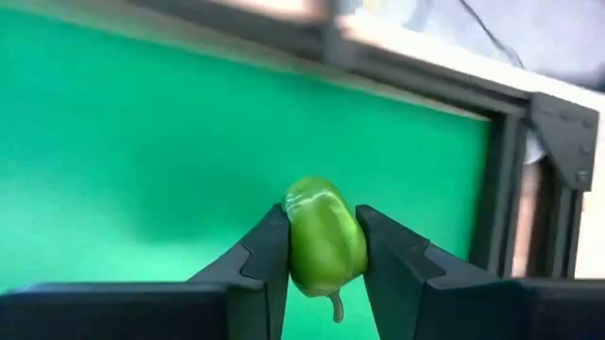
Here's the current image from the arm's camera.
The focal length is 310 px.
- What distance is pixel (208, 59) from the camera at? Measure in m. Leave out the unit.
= 0.182
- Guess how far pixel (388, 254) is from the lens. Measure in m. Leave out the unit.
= 0.078
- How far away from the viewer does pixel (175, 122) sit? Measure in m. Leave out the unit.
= 0.178
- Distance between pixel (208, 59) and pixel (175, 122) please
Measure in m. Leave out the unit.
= 0.042
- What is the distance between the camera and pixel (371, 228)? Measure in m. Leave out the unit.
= 0.089
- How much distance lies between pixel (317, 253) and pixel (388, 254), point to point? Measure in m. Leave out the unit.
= 0.019
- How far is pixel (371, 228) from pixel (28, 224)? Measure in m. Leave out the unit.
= 0.179
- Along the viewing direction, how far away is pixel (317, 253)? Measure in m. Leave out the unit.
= 0.083
